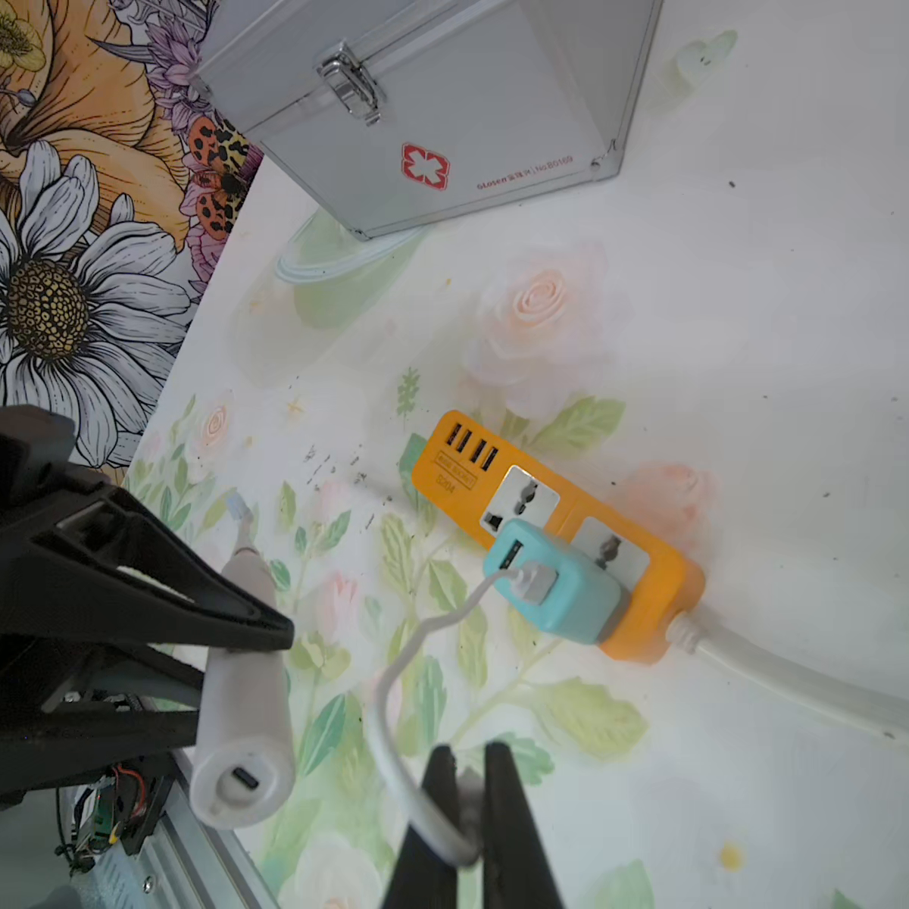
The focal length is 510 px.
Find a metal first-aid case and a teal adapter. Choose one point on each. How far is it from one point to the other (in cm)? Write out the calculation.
Metal first-aid case: pixel (423, 108), depth ≈ 31.9 cm
Teal adapter: pixel (565, 595), depth ≈ 18.4 cm
Offset across the image ≈ 26.3 cm
Depth offset = 31.9 − 18.4 = 13.5 cm
Total distance = √(offset across the image² + depth offset²) = √(26.3² + 13.5²) = 29.6 cm
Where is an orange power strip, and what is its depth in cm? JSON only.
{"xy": [479, 478], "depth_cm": 27.2}
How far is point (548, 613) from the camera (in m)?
0.186
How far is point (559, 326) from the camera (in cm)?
31.1
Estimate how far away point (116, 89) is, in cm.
58.7
